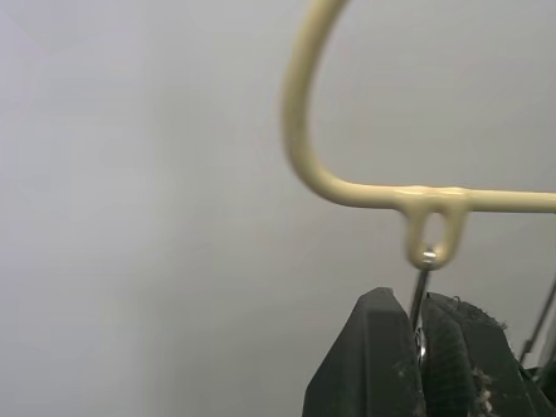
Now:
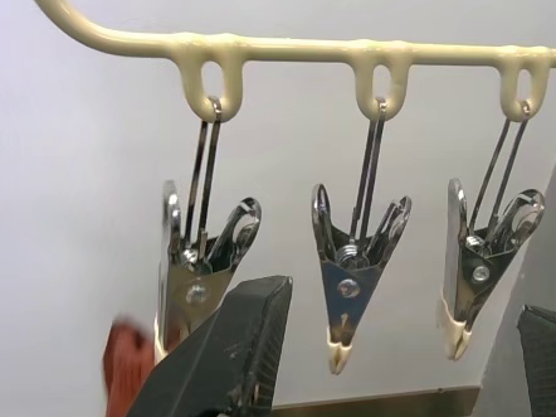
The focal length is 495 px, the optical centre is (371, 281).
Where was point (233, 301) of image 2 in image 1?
on the gripper
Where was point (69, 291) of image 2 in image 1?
[115, 345]
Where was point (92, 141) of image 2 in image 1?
[144, 199]
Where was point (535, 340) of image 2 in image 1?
on the gripper
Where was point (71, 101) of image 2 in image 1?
[125, 161]
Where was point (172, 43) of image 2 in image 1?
moved
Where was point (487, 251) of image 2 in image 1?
moved
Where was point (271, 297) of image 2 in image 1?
on the gripper
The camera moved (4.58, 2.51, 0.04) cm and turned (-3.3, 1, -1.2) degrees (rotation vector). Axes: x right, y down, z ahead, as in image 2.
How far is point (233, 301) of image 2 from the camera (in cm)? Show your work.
In image 1: it moves with the camera, so can't triangulate
Depth ~ 8.4 cm
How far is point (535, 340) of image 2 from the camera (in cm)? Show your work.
In image 1: it moves with the camera, so can't triangulate
Depth ~ 10.1 cm
